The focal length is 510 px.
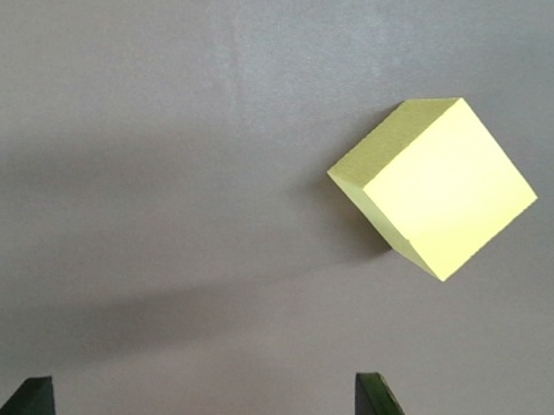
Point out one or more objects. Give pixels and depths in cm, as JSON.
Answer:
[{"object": "yellow-looking block", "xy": [434, 186], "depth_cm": 23.6}]

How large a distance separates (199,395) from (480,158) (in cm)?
20.0

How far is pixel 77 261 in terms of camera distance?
0.270 metres

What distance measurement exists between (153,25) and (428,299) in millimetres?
220

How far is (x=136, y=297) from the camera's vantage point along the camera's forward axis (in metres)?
0.279

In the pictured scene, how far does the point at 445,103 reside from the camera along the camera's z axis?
0.789ft

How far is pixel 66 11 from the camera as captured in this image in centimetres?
24.6

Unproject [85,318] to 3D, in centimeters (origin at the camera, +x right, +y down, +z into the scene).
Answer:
(-10.6, 6.1, 27.6)

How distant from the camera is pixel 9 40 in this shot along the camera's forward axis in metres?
0.244

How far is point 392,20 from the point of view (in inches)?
10.92

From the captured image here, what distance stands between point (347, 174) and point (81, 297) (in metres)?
0.158

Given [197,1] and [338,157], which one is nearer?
[197,1]

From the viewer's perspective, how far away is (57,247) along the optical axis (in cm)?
26.6

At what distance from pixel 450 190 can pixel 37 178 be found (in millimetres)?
205

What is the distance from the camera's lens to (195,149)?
27.1 cm

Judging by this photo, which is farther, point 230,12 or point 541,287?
point 541,287

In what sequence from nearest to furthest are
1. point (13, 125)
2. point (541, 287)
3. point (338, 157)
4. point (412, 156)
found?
point (412, 156) < point (13, 125) < point (338, 157) < point (541, 287)

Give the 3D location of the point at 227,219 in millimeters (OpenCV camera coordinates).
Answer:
(-28, 6, 281)
